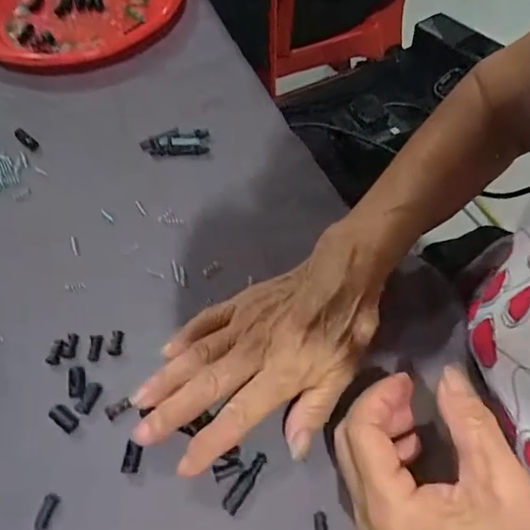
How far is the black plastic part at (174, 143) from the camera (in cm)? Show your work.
Edge pixels: (139, 143), (208, 143)
Physical span ≈ 5.9 cm
Span in pixels = 208 - 139 = 69 px
Focal length ≈ 500 px
Depth = focal length * physical span / span in pixels = 500 * 5.9 / 69 = 42.8 cm
